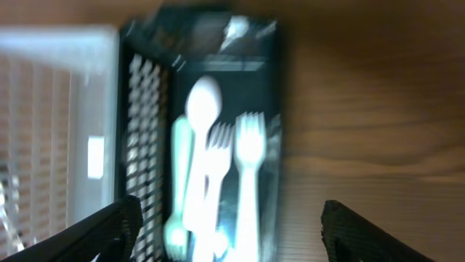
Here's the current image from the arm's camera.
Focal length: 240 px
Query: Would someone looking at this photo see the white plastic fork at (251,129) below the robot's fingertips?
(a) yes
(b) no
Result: b
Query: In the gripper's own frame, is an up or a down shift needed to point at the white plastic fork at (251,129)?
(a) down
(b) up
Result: a
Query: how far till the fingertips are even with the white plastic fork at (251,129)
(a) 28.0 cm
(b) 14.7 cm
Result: b
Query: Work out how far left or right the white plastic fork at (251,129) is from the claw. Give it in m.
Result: Right 0.020 m.
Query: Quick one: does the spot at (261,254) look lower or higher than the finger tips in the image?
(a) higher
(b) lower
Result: b
